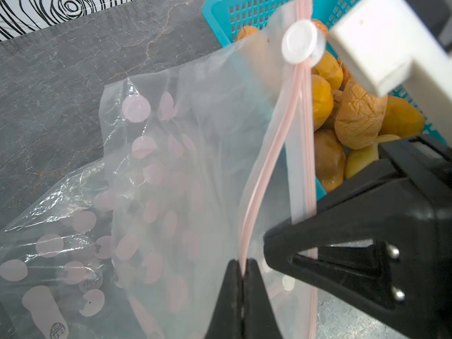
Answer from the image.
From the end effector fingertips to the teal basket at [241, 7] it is 36.2 centimeters.
